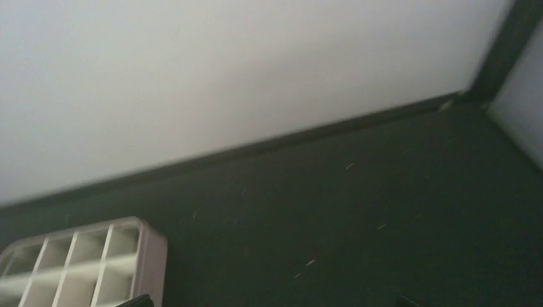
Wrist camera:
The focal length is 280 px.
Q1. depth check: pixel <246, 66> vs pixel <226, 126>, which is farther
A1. pixel <226, 126>

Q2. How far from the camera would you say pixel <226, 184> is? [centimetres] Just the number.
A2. 39.3

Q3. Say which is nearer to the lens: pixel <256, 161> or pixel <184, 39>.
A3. pixel <184, 39>

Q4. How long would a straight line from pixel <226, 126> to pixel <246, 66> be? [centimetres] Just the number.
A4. 10.4

